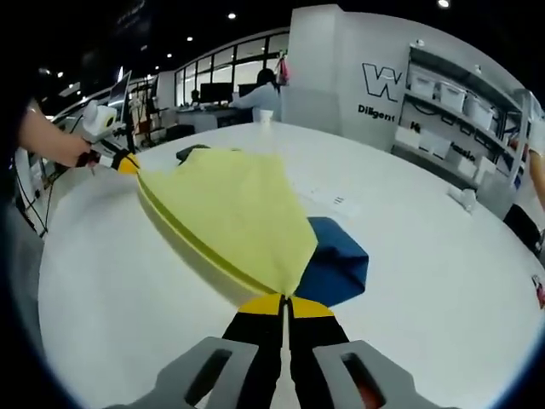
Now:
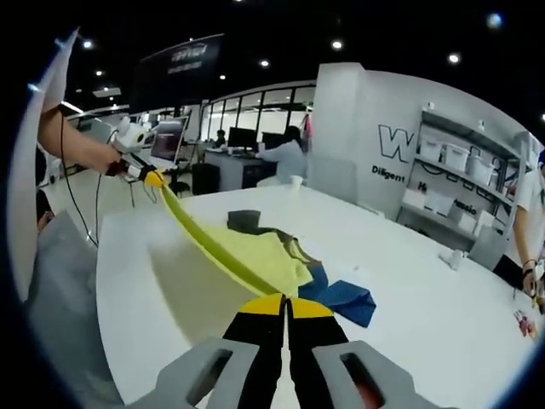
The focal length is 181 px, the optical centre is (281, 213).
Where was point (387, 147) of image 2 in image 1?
[373, 86]
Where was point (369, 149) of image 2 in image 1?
[353, 88]
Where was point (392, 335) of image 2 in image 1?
[409, 322]
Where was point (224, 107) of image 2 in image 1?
[197, 70]
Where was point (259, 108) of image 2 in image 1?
[233, 64]
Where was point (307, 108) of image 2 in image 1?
[283, 54]
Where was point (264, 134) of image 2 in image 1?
[240, 86]
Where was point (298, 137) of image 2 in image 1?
[273, 80]
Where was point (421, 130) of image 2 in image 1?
[411, 68]
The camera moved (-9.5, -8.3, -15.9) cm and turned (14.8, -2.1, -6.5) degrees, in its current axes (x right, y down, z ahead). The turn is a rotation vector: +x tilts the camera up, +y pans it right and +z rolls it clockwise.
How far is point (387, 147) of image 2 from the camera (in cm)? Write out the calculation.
Same point in image 1: (373, 86)
Lens distortion: too large to triangulate
Depth ≈ 212.4 cm
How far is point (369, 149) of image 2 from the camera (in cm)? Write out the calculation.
Same point in image 1: (353, 88)
Lens distortion: too large to triangulate
Depth ≈ 230.2 cm
